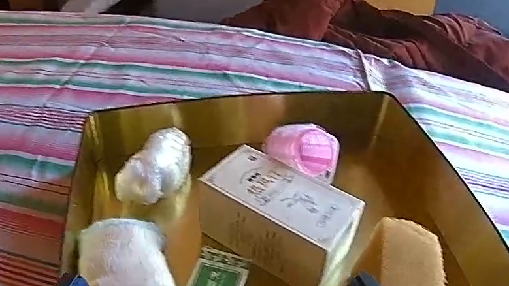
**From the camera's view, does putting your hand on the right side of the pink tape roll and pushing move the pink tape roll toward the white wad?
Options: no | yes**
yes

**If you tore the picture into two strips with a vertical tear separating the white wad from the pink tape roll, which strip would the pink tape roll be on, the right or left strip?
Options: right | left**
right

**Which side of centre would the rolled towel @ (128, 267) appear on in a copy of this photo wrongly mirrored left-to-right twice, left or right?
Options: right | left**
left

